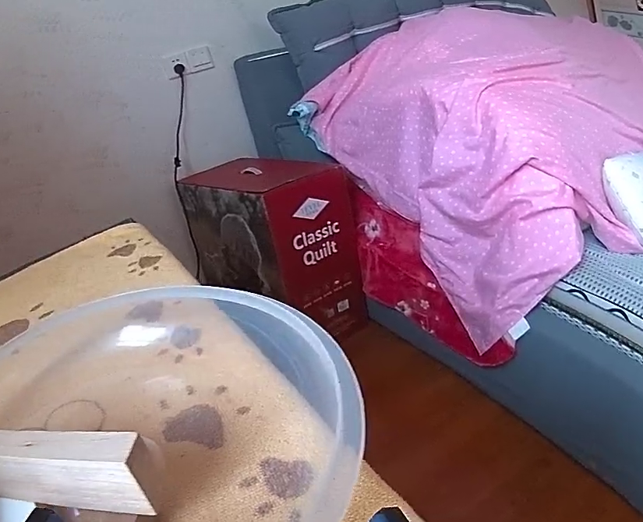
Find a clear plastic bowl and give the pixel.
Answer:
[340, 398]

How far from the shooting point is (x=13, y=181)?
1.315 meters

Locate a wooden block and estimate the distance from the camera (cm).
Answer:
(61, 470), 13.8 cm

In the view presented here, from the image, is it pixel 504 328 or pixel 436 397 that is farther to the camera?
pixel 436 397

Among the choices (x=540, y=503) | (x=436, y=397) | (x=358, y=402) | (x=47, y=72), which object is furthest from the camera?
(x=47, y=72)

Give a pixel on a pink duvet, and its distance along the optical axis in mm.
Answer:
(489, 132), 949 mm

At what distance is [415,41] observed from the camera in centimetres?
138.4

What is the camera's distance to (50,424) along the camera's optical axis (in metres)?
0.219

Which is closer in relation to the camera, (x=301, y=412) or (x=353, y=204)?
(x=301, y=412)

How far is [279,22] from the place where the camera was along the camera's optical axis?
4.882 feet

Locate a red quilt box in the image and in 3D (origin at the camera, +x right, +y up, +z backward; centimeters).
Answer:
(295, 242), at (-6.7, 4.9, -128.5)

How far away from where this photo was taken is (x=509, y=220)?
0.945 metres

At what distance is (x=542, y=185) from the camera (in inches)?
35.10

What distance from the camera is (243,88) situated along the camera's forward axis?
166.3cm

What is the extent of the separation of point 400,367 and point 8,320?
1105 millimetres

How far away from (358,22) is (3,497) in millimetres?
1765

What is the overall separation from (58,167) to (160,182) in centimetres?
35.5

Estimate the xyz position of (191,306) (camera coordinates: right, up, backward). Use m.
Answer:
(-0.074, -0.025, -0.269)

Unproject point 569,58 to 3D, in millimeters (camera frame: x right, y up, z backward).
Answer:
(726, 620, -1170)

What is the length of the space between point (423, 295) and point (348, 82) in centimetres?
72.1

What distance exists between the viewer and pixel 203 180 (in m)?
1.478
